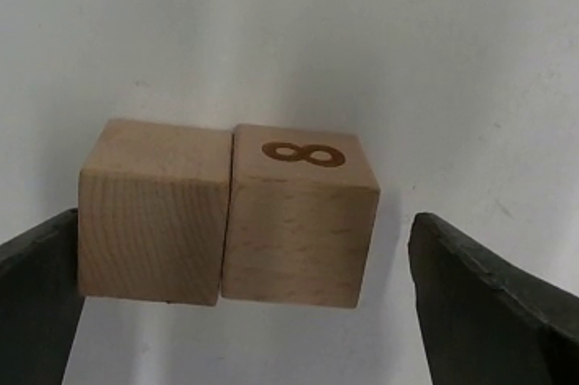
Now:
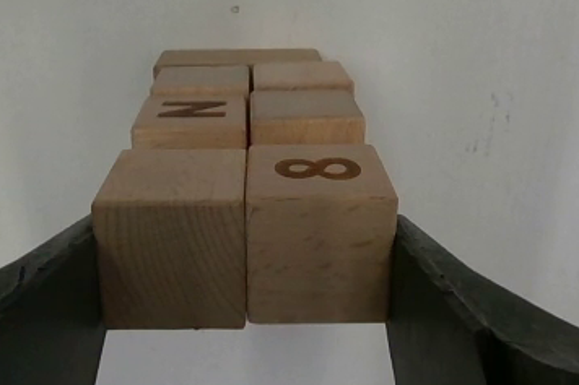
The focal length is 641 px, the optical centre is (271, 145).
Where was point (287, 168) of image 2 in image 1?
moved
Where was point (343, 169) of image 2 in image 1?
moved
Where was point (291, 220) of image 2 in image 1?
moved
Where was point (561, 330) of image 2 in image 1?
on the gripper
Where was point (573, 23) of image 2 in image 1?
out of view
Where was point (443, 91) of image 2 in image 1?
out of view
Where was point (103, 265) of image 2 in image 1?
on the gripper
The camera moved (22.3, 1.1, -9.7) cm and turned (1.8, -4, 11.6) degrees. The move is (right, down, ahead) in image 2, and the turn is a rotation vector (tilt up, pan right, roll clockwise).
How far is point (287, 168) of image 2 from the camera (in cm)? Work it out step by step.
In image 1: it moved, so can't triangulate
Depth by eye: about 13.6 cm
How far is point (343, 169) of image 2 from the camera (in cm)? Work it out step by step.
In image 1: it moved, so can't triangulate
Depth by eye: about 13.5 cm
